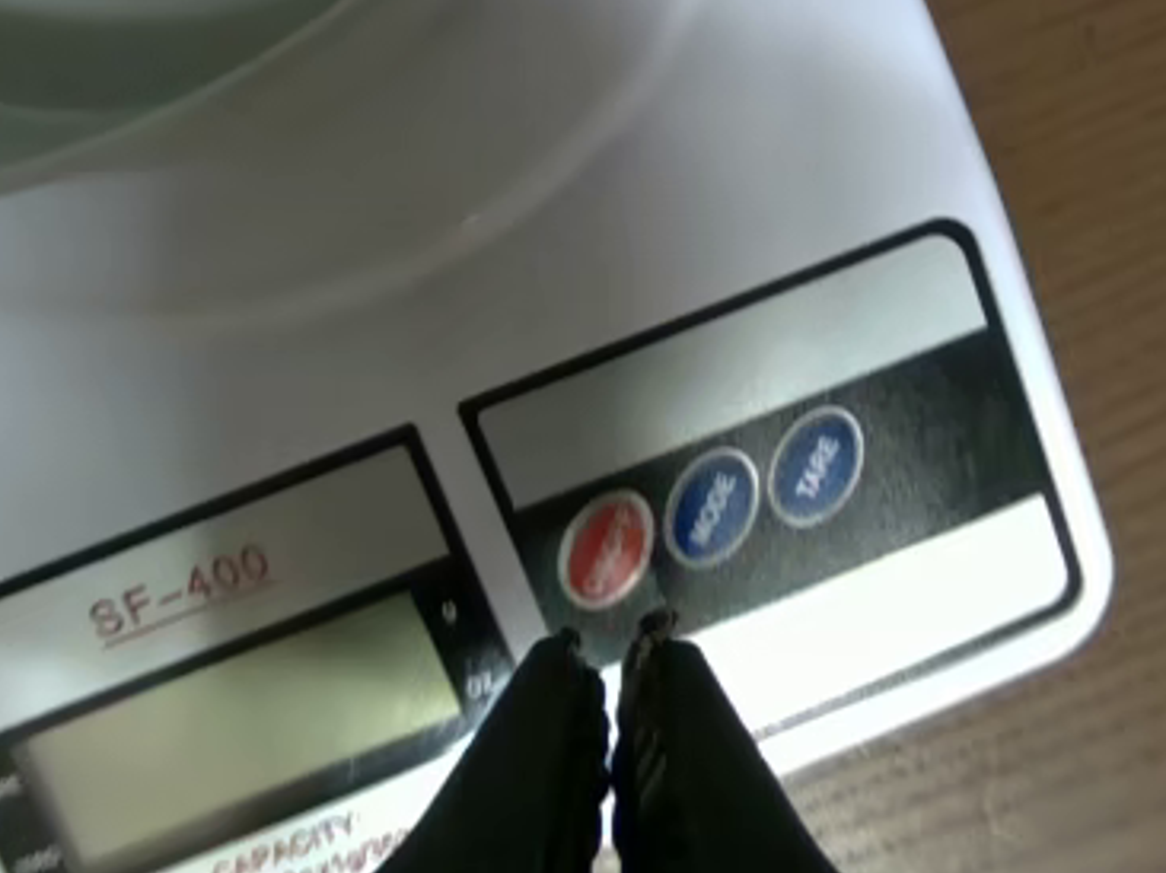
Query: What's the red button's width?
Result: 0.011 metres.
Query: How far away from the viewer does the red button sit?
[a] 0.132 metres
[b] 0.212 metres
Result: [a]
